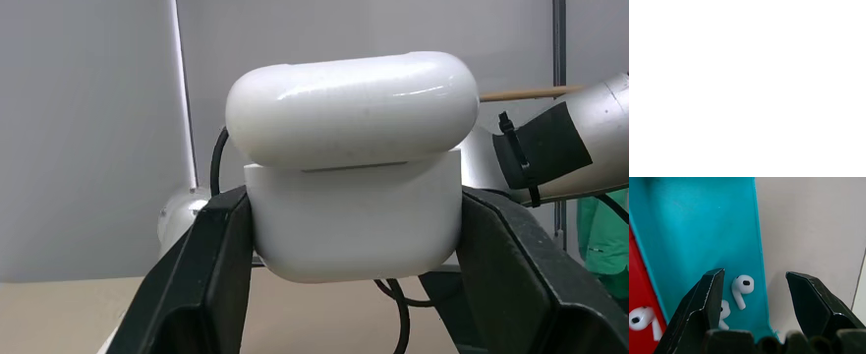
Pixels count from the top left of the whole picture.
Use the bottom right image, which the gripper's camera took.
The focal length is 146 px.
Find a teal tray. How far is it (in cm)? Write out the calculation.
Position in the image: (703, 232)
Opposite edges: (646, 265), (762, 249)
Apparent size = sqrt((762 - 646)^2 + (265 - 249)^2) = 117 px
Actual size ≈ 7.6 cm
Distance from the camera = focal length * actual size / apparent size = 146 * 7.6 / 117 = 9.5 cm
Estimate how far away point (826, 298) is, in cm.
6.5
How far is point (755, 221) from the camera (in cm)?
10.7
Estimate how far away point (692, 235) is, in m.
0.098
